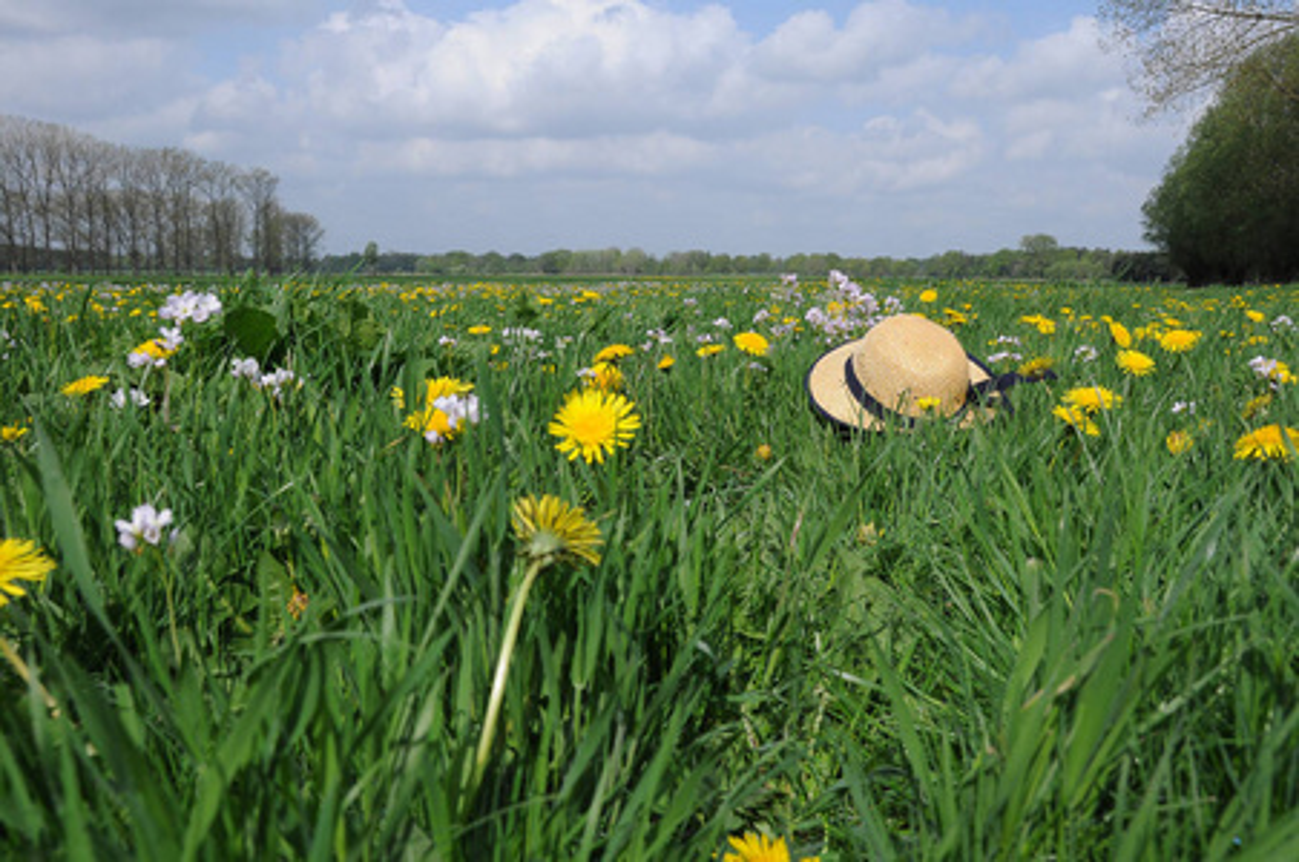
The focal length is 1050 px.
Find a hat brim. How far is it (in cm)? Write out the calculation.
Pixel: (866, 420)
Opposite edges: (809, 392), (1004, 403)
Apparent size = √((1004 - 809)² + (403 - 392)²) = 195 px
Physical size ≈ 28.1 cm
Depth = focal length × physical size / apparent size = 1050 × 28.1 / 195 = 151.3 cm
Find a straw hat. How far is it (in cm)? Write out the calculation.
Pixel: (903, 380)
Opposite edges: (809, 377), (1015, 380)
Apparent size = √((1015 - 809)² + (380 - 377)²) = 206 px
Physical size ≈ 28.2 cm
Depth = focal length × physical size / apparent size = 1050 × 28.2 / 206 = 143.7 cm
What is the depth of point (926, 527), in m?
1.05
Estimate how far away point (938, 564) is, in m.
0.97
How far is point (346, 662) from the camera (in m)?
0.68
